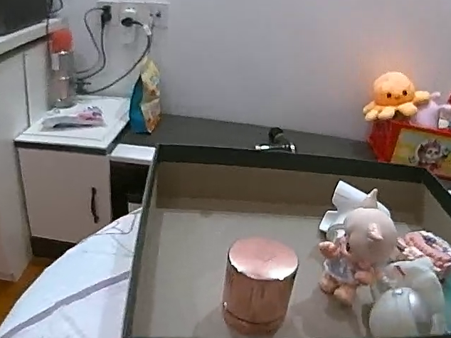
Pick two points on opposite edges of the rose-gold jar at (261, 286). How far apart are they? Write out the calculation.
Physical span ≈ 4.2 cm
Edge pixels: (225, 282), (292, 290)
Span in the image = √((292 − 225)² + (290 − 282)²) = 67 px
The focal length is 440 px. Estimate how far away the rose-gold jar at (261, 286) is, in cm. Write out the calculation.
Distance = focal length × physical span / span in the image = 440 × 4.2 / 67 = 27.6 cm
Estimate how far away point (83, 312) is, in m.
0.284
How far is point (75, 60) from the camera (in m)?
1.363
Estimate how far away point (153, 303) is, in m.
0.300
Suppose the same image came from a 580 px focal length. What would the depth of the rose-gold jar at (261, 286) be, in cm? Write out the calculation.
Distance = focal length × physical span / span in the image = 580 × 4.2 / 67 = 36.4 cm
